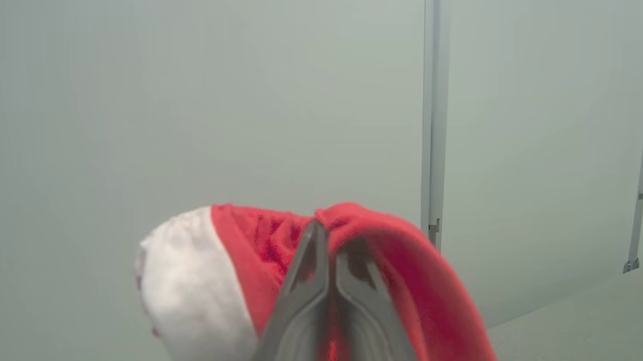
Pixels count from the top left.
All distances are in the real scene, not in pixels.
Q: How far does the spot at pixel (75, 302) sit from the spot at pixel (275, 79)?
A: roughly 44.4 cm
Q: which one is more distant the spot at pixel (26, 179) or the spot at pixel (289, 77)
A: The spot at pixel (289, 77), by depth.
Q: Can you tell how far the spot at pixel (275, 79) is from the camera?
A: 62.1 cm, roughly.
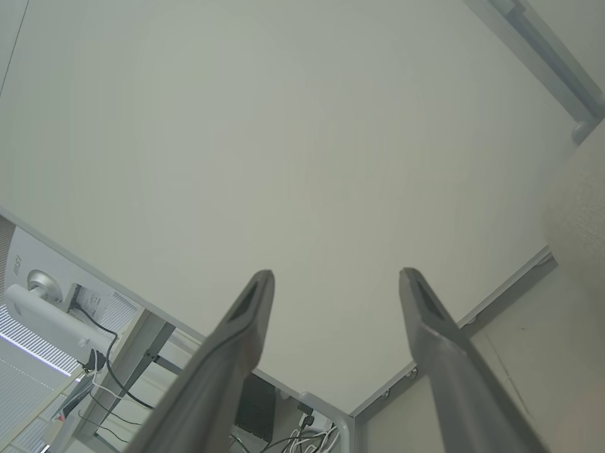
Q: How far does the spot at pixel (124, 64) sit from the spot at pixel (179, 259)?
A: roughly 42.4 cm
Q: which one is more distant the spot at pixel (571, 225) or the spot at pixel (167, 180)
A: The spot at pixel (167, 180), by depth.
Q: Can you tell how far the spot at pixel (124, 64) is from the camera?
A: 62.8 cm, roughly.
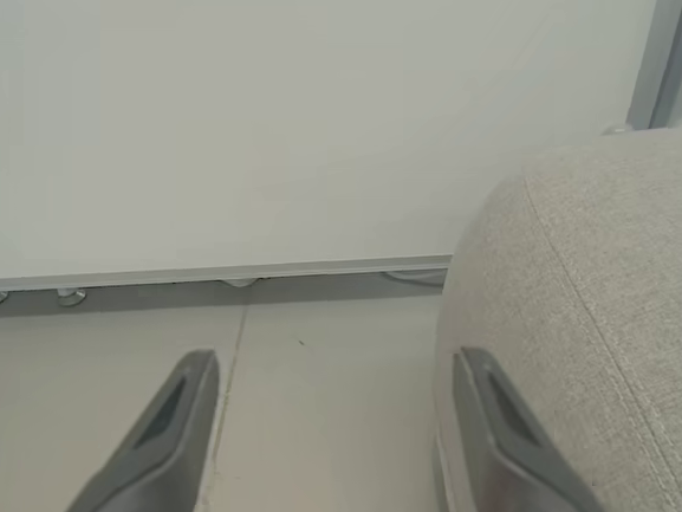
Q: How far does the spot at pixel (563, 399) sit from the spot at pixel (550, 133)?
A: roughly 47.1 cm
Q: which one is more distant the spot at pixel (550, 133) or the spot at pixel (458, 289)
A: The spot at pixel (550, 133), by depth.
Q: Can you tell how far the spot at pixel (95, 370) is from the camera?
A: 69.8 cm, roughly.
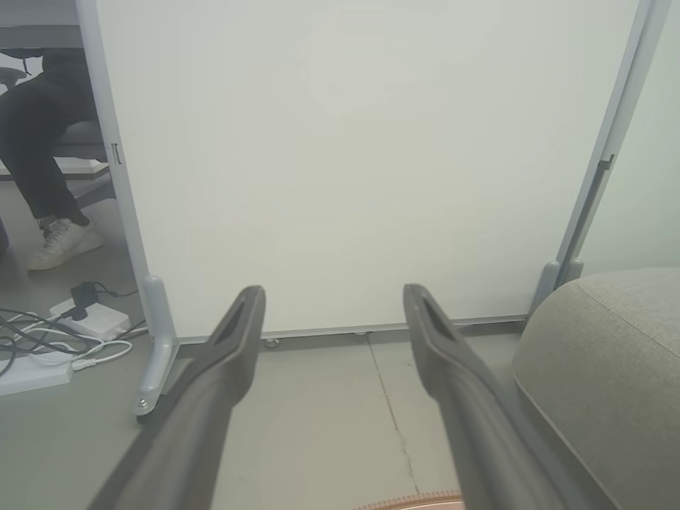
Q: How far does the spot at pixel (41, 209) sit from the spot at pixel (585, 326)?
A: roughly 154.6 cm
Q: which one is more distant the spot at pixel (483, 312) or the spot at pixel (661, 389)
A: The spot at pixel (483, 312), by depth.
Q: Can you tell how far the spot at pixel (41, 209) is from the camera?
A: 114.6 cm, roughly.
